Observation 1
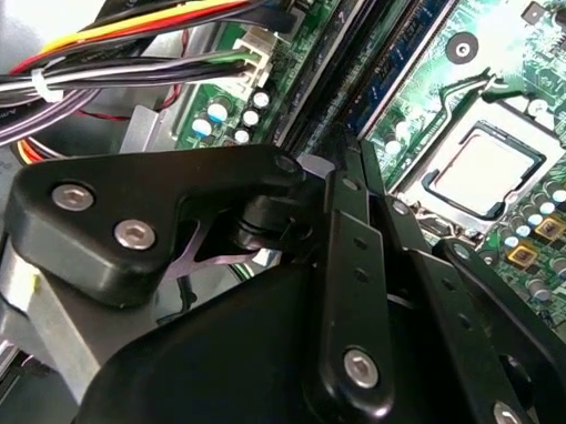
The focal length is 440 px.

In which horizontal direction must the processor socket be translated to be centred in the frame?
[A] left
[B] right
A
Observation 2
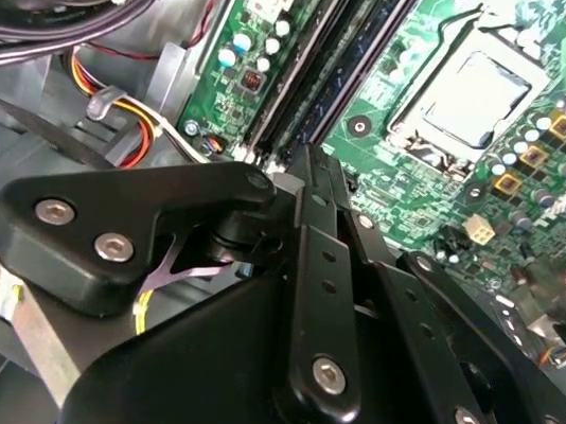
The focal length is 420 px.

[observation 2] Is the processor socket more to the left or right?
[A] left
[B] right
B
